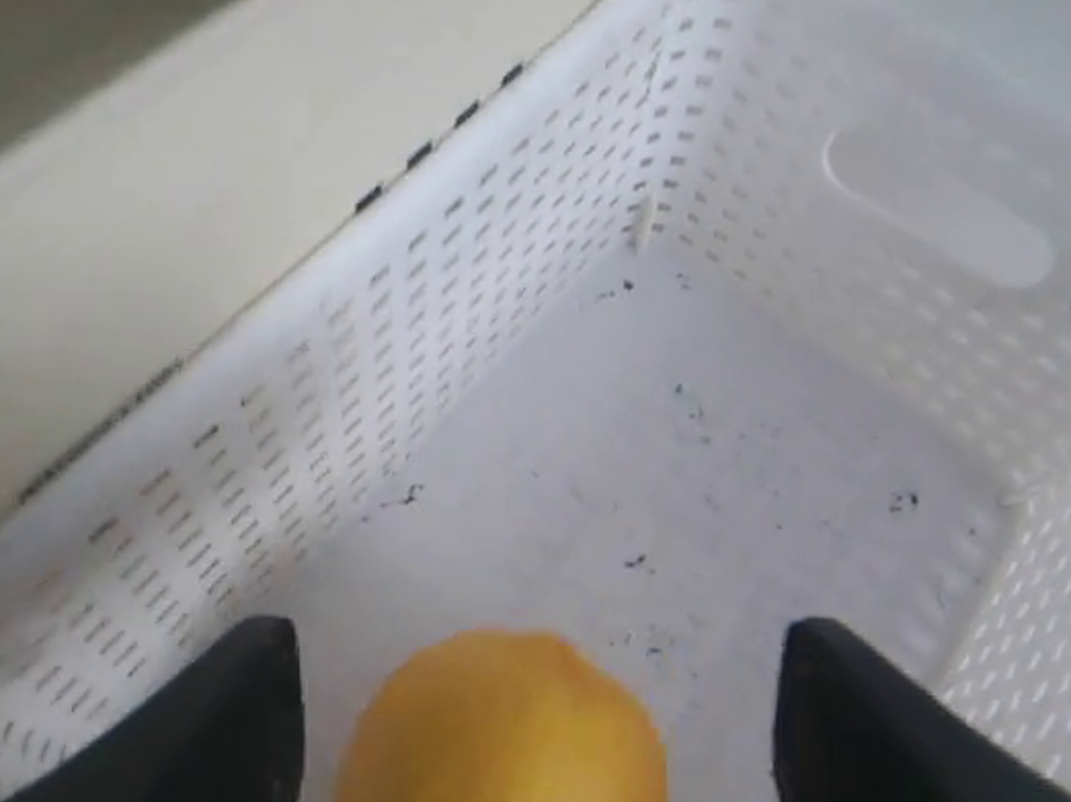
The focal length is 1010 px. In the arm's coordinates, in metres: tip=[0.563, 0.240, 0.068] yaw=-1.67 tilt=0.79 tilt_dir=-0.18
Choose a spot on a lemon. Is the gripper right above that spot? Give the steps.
Lemon: at (501, 798)
Going straight down, the gripper lands at: (513, 740)
Error right in the image: about -0.001 m
Error up in the image: about -0.008 m
Image right, in the arm's axes = (cos(yaw), sin(yaw)) = (cos(-1.67), sin(-1.67)) = (-0.099, -0.995)
Image up, in the arm's axes = (-sin(yaw), cos(yaw)) = (0.995, -0.099)
Move = error right * image right + error up * image up = -0.001 * (-0.099, -0.995) + (-0.008) * (0.995, -0.099) = (-0.008, 0.002) m
Target = tip + move = (0.563, 0.240) + (-0.008, 0.002) = (0.555, 0.242) m
Distance to move = sqrt((-0.008)^2 + 0.002^2) = 0.008 m
Lined up (within 0.02 m)? 0.008 < 0.02, so yes
